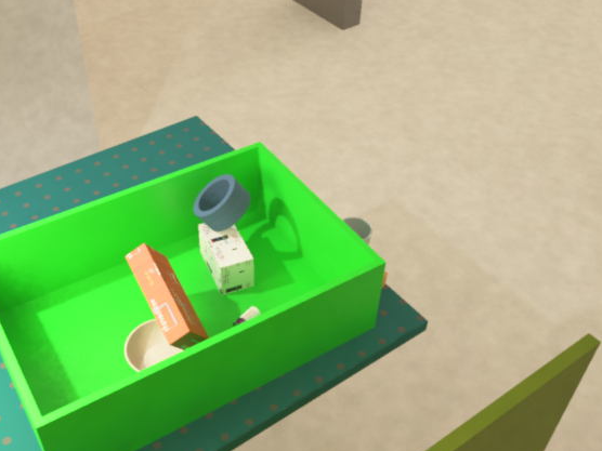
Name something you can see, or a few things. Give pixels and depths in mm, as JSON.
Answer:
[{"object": "box", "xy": [226, 259], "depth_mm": 1317}]

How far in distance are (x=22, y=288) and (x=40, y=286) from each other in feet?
0.11

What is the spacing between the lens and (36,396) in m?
1.17

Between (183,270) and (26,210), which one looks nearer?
(183,270)

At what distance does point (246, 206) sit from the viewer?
1334 mm

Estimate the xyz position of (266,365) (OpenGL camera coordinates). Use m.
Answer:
(-0.057, -0.231, -1.180)

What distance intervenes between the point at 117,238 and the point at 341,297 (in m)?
0.46

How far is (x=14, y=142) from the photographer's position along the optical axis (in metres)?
2.48

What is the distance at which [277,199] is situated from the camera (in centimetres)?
143.8

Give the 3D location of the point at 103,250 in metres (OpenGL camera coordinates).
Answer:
(-0.379, -0.048, -1.351)

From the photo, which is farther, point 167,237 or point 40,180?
point 40,180

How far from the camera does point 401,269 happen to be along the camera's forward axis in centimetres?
271.8

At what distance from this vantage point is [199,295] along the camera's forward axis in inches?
53.10

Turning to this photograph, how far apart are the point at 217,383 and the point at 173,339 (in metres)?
0.10

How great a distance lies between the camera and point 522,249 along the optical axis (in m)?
2.83

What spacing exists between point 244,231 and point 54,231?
1.294ft

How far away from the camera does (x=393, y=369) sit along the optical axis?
2379mm
